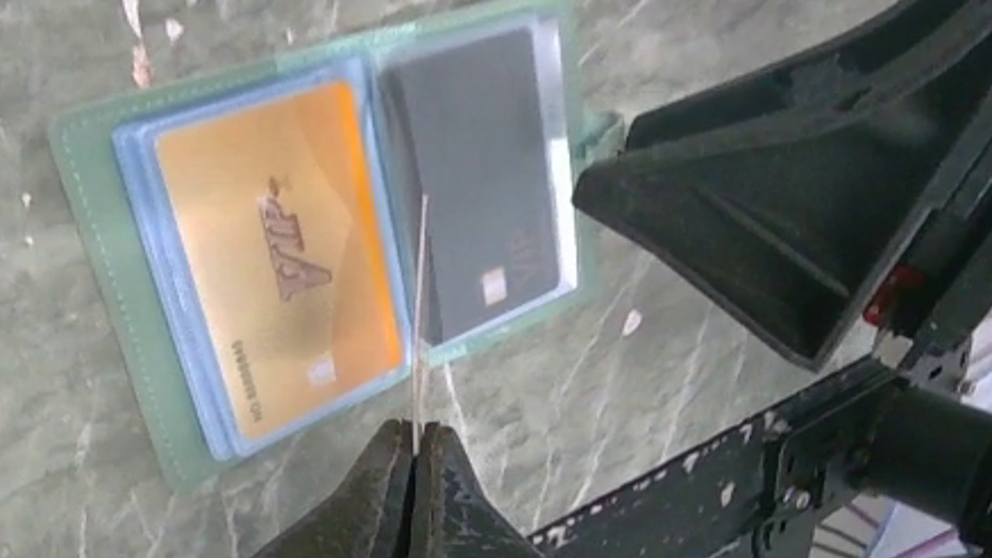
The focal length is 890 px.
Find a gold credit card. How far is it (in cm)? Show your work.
Pixel: (271, 191)
Edges: (249, 109), (337, 397)
Span in pixels = sqrt((337 - 249)^2 + (397 - 109)^2) = 301 px
True span ≈ 8.5 cm
Depth = focal length * true span / span in pixels = 890 * 8.5 / 301 = 25.1 cm
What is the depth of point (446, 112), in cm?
26.1
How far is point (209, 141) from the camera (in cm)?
21.9
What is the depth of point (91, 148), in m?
0.206
